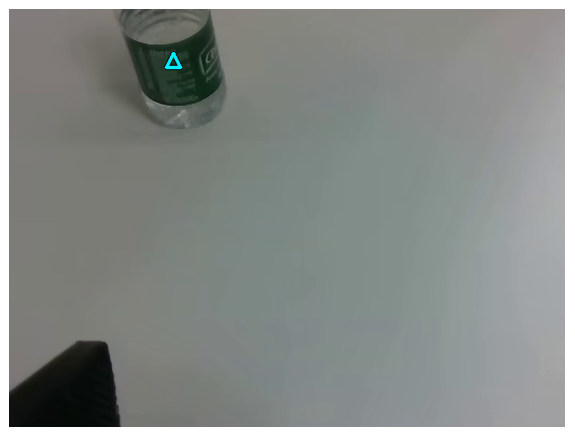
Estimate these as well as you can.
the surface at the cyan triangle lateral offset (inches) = 4.1 left
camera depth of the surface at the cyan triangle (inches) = 16.5
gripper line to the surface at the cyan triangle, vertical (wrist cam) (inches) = 0.7 up
